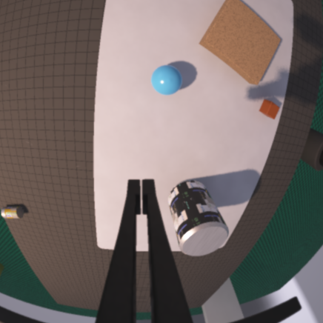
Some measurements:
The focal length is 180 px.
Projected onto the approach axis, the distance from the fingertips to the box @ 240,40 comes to 14.8 cm.
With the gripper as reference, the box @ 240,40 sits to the right.
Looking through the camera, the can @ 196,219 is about 22.1 cm away.
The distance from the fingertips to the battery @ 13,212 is 34.2 cm.
